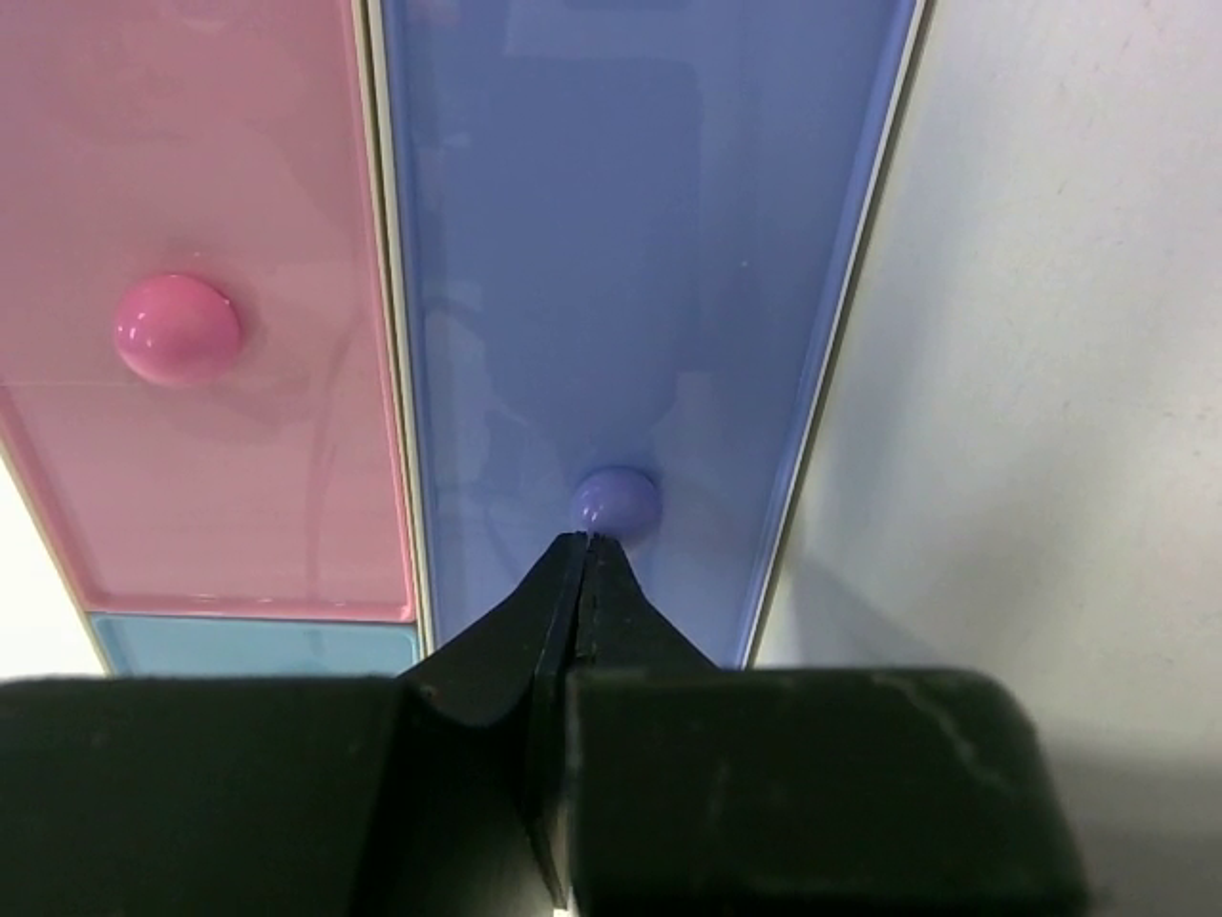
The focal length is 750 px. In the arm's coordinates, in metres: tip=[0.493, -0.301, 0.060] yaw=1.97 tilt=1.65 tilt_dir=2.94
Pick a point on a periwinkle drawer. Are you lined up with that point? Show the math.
Periwinkle drawer: at (640, 230)
Going straight down, the gripper lands at: (584, 552)
Gap right in the image ≈ 0.062 m
Gap up in the image ≈ -0.005 m (measured in the arm's xy plane; from this camera angle, the point appears above the landing spot)
Image right, in the arm's axes = (cos(yaw), sin(yaw)) = (cos(1.97), sin(1.97)) = (-0.389, 0.921)
Image up, in the arm's axes = (-sin(yaw), cos(yaw)) = (-0.921, -0.389)
Move = gap right × image right + gap up × image up = 0.062 × (-0.389, 0.921) + (-0.005) × (-0.921, -0.389) = (-0.020, 0.059) m
Goal = tip + move = (0.493, -0.301) + (-0.020, 0.059) = (0.473, -0.242) m
Length of the move = √((-0.020)² + 0.059²) = 0.062 m
Lined up (within 0.02 m)? 0.062 ≥ 0.02, so no
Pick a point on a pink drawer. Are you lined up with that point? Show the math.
Pink drawer: at (193, 461)
Going straight down, the gripper lands at: (584, 552)
Gap right in the image ≈ 0.005 m (measured in the arm's xy plane; from this camera angle, the point appears left of the landing spot)
Gap up in the image ≈ 0.011 m
Image right, in the arm's axes = (cos(yaw), sin(yaw)) = (cos(1.97), sin(1.97)) = (-0.389, 0.921)
Image up, in the arm's axes = (-sin(yaw), cos(yaw)) = (-0.921, -0.389)
Move = gap right × image right + gap up × image up = 0.005 × (-0.389, 0.921) + 0.011 × (-0.921, -0.389) = (-0.012, 0.000) m
Goal = tip + move = (0.493, -0.301) + (-0.012, 0.000) = (0.481, -0.301) m
Length of the move = √((-0.012)² + 0.000²) = 0.012 m
Lined up (within 0.02 m)? 0.012 < 0.02, so yes
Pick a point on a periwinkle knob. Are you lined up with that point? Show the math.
Periwinkle knob: at (615, 501)
Going straight down, the gripper lands at: (584, 552)
Gap right in the image ≈ 0.009 m
Gap up in the image ≈ 0.010 m
Image right, in the arm's axes = (cos(yaw), sin(yaw)) = (cos(1.97), sin(1.97)) = (-0.389, 0.921)
Image up, in the arm's axes = (-sin(yaw), cos(yaw)) = (-0.921, -0.389)
Move = gap right × image right + gap up × image up = 0.009 × (-0.389, 0.921) + 0.010 × (-0.921, -0.389) = (-0.013, 0.004) m
Goal = tip + move = (0.493, -0.301) + (-0.013, 0.004) = (0.480, -0.297) m
Length of the move = √((-0.013)² + 0.004²) = 0.014 m
Lined up (within 0.02 m)? 0.014 < 0.02, so yes
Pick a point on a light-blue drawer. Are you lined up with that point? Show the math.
Light-blue drawer: at (251, 644)
Going straight down, the gripper lands at: (584, 552)
Gap right in the image ≈ -0.050 m
Gap up in the image ≈ 0.032 m (measured in the arm's xy plane; from this camera angle, the point appears below the landing spot)
Image right, in the arm's axes = (cos(yaw), sin(yaw)) = (cos(1.97), sin(1.97)) = (-0.389, 0.921)
Image up, in the arm's axes = (-sin(yaw), cos(yaw)) = (-0.921, -0.389)
Move = gap right × image right + gap up × image up = -0.050 × (-0.389, 0.921) + 0.032 × (-0.921, -0.389) = (-0.010, -0.058) m
Goal = tip + move = (0.493, -0.301) + (-0.010, -0.058) = (0.483, -0.359) m
Length of the move = √((-0.010)² + (-0.058)²) = 0.059 m
Lined up (within 0.02 m)? 0.059 ≥ 0.02, so no
